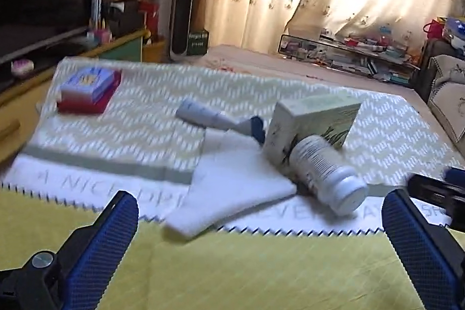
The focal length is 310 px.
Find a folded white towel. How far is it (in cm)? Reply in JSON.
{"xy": [232, 182], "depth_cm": 28.7}
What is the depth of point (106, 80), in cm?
39.8
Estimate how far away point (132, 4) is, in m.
1.905
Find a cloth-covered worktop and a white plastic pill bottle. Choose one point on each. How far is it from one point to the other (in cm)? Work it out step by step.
Cloth-covered worktop: pixel (259, 307), depth ≈ 18.5 cm
White plastic pill bottle: pixel (327, 180), depth ≈ 27.3 cm
Offset across the image ≈ 9.7 cm
Depth offset = 27.3 - 18.5 = 8.8 cm
Distance = sqrt(offset across the image^2 + depth offset^2) = sqrt(9.7^2 + 8.8^2) = 13.1 cm
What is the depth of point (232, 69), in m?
2.144
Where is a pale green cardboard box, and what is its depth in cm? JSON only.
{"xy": [312, 130], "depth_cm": 33.0}
